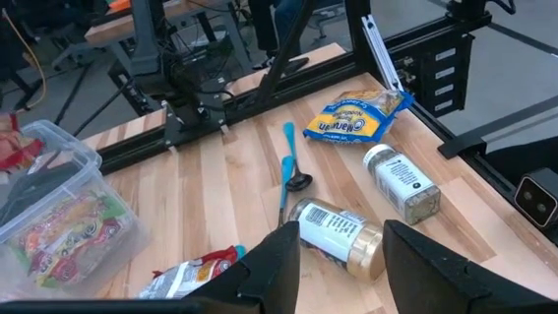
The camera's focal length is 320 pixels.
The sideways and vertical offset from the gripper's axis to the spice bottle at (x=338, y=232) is 11 mm to the right and 107 mm down.
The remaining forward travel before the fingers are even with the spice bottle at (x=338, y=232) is 194 mm.
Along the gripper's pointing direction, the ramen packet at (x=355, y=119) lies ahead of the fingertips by 383 mm.
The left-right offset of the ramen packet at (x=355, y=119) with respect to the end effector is 46 mm to the right.
